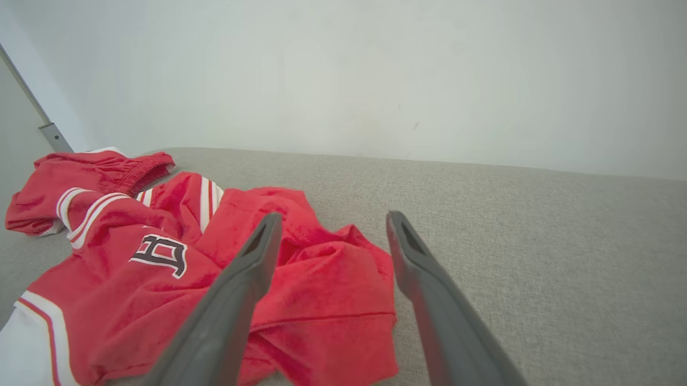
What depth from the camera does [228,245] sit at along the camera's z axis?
0.198m

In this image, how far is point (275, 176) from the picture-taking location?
363 millimetres

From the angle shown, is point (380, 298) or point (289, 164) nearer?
point (380, 298)

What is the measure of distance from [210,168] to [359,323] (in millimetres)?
382

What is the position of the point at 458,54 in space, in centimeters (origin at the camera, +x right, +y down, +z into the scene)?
(18.2, -26.3, 42.1)

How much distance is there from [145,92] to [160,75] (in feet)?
0.302

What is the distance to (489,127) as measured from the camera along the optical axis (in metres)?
0.466

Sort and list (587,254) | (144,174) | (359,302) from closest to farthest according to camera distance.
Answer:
(359,302), (587,254), (144,174)

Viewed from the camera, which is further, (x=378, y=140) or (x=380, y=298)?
(x=378, y=140)

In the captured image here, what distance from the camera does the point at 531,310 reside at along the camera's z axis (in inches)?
6.87

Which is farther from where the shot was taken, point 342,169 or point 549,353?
point 342,169

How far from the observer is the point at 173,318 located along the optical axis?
14.8cm

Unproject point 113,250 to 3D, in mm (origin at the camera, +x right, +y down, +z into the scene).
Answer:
(-202, 31, 218)

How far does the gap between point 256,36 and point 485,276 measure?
0.585 meters

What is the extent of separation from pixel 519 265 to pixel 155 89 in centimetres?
88.0

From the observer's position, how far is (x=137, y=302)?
0.514 ft

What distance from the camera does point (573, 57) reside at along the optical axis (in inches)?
14.69

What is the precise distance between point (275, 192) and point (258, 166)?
0.171m

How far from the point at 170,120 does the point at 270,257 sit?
0.826 m

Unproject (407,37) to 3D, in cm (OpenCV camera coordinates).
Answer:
(10.1, -29.7, 43.0)

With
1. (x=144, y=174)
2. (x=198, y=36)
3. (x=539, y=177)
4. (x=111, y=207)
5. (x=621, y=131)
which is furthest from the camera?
(x=198, y=36)

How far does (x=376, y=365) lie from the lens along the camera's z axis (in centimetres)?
13.2

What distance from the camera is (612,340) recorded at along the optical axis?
15.4 centimetres
